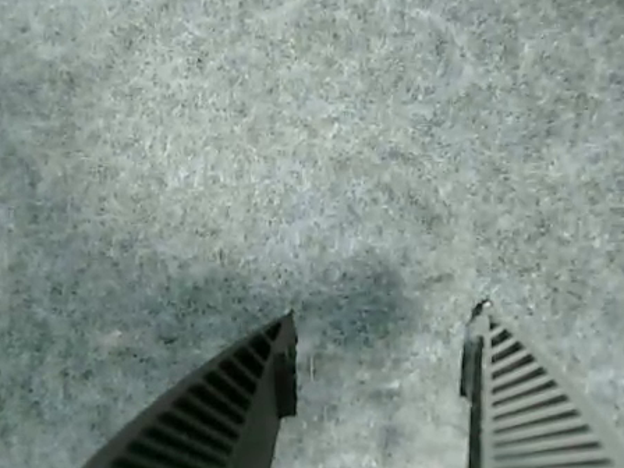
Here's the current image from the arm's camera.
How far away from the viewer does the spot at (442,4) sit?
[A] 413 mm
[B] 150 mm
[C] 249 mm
B
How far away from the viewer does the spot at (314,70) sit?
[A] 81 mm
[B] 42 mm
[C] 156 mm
C
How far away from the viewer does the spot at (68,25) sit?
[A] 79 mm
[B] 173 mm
B
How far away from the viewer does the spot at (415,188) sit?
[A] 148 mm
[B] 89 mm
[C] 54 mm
A
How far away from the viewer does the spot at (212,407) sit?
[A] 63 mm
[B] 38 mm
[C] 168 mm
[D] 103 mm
D
